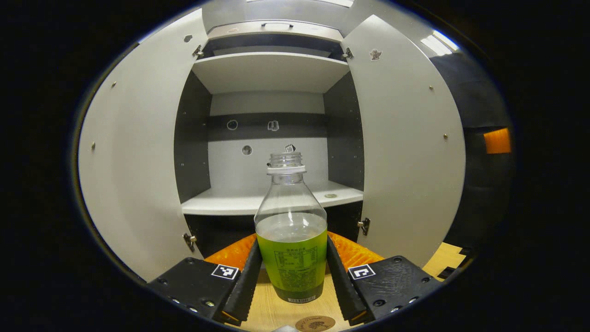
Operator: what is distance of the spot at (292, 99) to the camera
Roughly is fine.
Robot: Estimated at 0.56 meters.
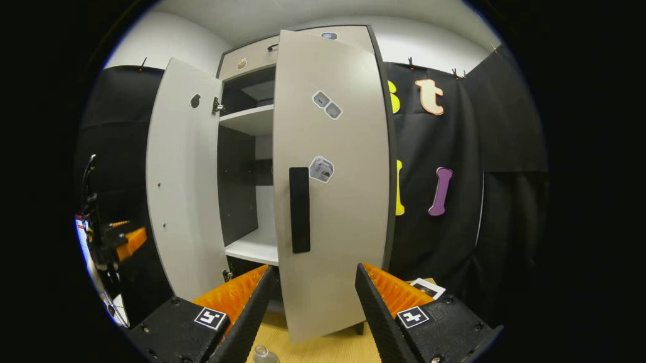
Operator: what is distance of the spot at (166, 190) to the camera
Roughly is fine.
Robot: Estimated at 0.31 meters.
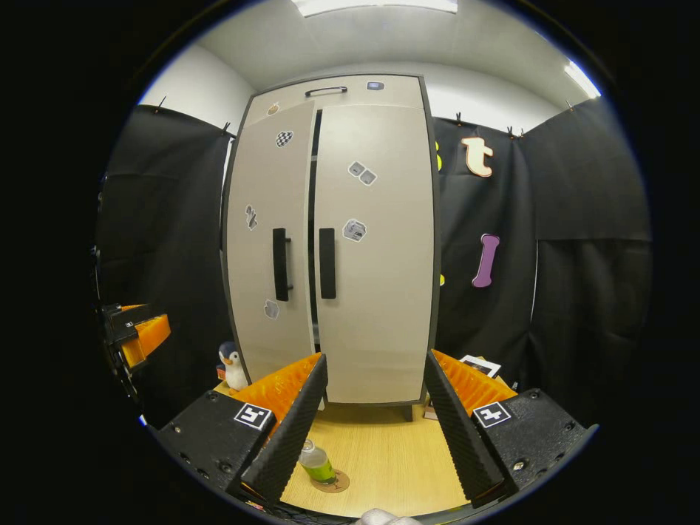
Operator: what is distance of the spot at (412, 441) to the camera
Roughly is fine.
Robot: Estimated at 0.38 meters.
